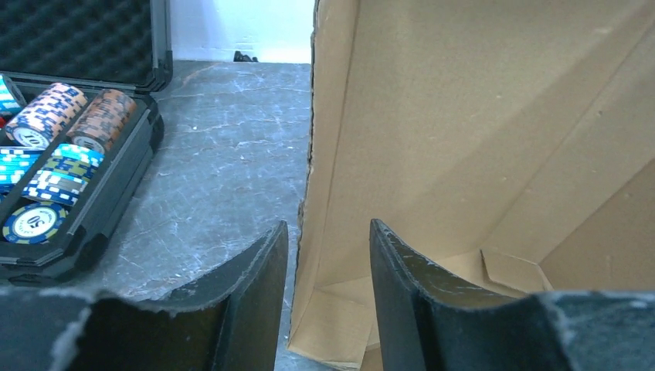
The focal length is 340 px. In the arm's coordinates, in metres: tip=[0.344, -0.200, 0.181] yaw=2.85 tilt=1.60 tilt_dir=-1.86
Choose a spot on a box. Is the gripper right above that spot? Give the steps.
Box: pixel (92, 44)
Where the gripper would land: (308, 336)
Offset right in the image ≈ -0.257 m
Offset up in the image ≈ 0.280 m
Image right, in the arm's axes = (cos(yaw), sin(yaw)) = (cos(2.85), sin(2.85)) = (-0.958, 0.287)
Image up, in the arm's axes = (-sin(yaw), cos(yaw)) = (-0.287, -0.958)
Move = offset right * image right + offset up * image up = -0.257 * (-0.958, 0.287) + 0.280 * (-0.287, -0.958) = (0.166, -0.342) m
Target = tip + move = (0.344, -0.200) + (0.166, -0.342) = (0.510, -0.542) m
Length of the move = sqrt(0.166^2 + (-0.342)^2) = 0.380 m
Lined up (within 0.02 m)? 0.380 >= 0.02, so no
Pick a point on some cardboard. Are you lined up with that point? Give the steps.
Cardboard: pixel (483, 117)
Where the gripper would land: (308, 336)
Offset right in the image ≈ 0.095 m
Offset up in the image ≈ 0.081 m
Image right, in the arm's axes = (cos(yaw), sin(yaw)) = (cos(2.85), sin(2.85)) = (-0.958, 0.287)
Image up, in the arm's axes = (-sin(yaw), cos(yaw)) = (-0.287, -0.958)
Move = offset right * image right + offset up * image up = 0.095 * (-0.958, 0.287) + 0.081 * (-0.287, -0.958) = (-0.114, -0.050) m
Target = tip + move = (0.344, -0.200) + (-0.114, -0.050) = (0.230, -0.250) m
Length of the move = sqrt((-0.114)^2 + (-0.050)^2) = 0.124 m
Lined up (within 0.02 m)? 0.124 >= 0.02, so no
